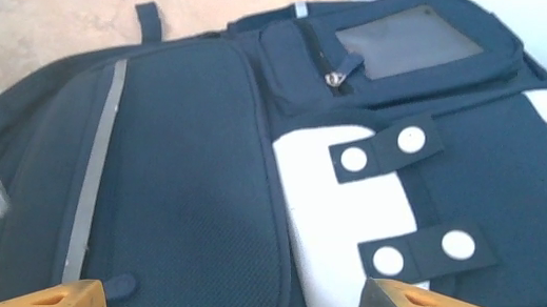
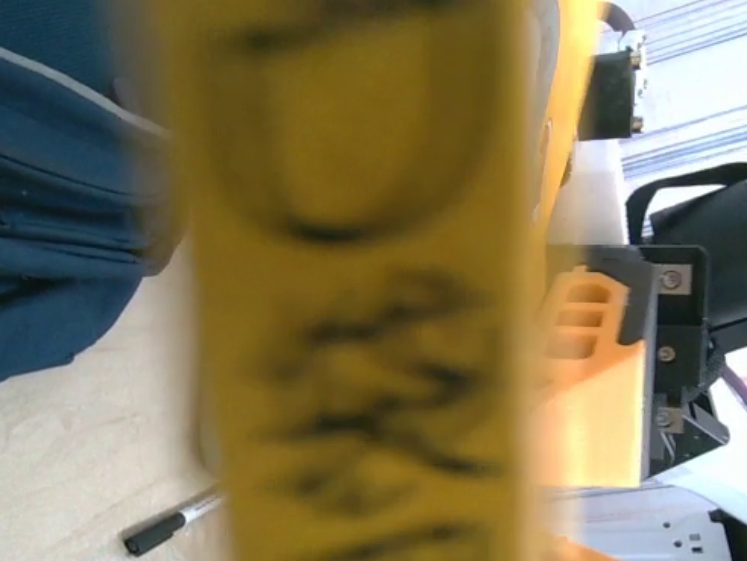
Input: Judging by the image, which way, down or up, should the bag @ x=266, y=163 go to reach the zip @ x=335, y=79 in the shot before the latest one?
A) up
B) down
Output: A) up
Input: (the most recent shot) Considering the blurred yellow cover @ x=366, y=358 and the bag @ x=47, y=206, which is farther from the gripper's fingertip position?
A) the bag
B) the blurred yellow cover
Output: A) the bag
